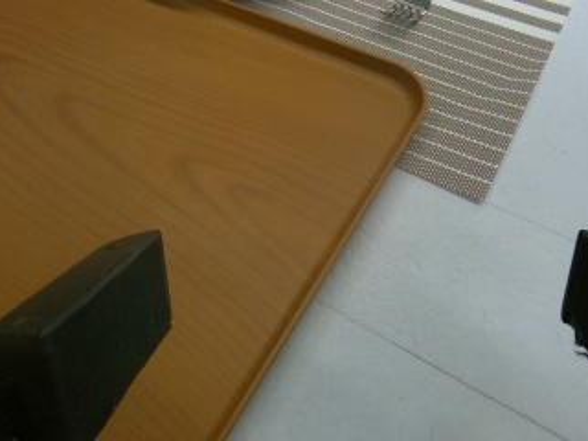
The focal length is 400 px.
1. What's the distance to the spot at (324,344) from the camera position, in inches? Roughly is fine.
7 in
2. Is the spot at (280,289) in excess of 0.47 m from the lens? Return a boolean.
False
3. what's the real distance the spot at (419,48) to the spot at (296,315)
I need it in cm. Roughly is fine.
20 cm
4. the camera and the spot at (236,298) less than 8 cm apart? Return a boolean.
False
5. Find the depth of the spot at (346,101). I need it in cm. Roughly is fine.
24 cm
